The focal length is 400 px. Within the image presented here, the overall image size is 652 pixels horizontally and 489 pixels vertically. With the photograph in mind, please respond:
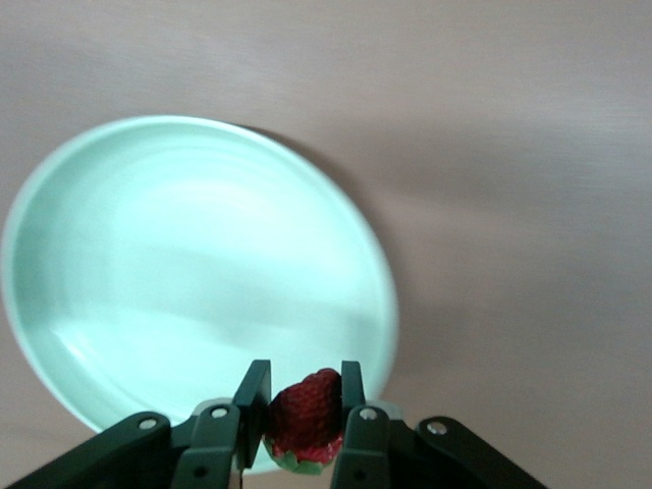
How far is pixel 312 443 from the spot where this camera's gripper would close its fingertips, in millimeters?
31

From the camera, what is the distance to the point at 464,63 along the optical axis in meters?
0.175

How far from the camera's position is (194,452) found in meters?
0.092

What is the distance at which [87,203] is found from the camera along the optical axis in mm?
195

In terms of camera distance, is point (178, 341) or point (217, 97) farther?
point (178, 341)

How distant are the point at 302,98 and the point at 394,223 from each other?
0.247ft

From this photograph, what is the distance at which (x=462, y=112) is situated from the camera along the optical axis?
0.181m

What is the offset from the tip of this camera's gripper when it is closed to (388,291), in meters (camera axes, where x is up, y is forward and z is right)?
(0.042, 0.022, 0.038)

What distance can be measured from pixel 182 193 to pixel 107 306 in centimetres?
8.2

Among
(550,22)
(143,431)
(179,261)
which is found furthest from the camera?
(179,261)

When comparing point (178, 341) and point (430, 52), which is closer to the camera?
point (430, 52)

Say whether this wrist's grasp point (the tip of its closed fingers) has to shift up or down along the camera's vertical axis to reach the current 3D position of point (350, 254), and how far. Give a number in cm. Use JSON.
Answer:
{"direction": "up", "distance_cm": 6.0}

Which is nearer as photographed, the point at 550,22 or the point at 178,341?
the point at 550,22

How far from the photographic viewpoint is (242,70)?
0.599ft

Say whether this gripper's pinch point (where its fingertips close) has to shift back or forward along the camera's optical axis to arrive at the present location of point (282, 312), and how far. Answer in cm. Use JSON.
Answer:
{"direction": "forward", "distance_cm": 4.7}

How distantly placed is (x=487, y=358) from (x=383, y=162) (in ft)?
0.404

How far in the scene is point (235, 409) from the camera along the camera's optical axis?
0.394ft

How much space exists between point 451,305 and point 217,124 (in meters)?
0.147

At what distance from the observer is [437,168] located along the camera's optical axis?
190mm

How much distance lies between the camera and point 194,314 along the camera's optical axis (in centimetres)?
21.7

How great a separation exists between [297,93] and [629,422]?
0.257 m

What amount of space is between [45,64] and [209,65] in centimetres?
8.1

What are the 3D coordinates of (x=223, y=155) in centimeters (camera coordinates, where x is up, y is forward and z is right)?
(4.3, 18.1, -4.8)

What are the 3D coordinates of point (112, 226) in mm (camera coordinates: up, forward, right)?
(11, 202, -112)

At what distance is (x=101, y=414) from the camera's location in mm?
226

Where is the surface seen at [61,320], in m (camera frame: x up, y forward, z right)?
(-0.039, 0.215, -0.147)

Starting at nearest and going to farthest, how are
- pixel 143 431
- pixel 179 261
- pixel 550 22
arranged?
pixel 143 431, pixel 550 22, pixel 179 261
